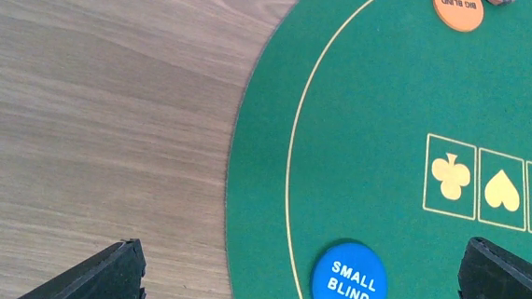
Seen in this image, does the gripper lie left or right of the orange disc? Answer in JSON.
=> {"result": "left"}
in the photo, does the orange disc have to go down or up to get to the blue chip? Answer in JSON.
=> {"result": "down"}
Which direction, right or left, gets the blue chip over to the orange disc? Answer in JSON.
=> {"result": "right"}
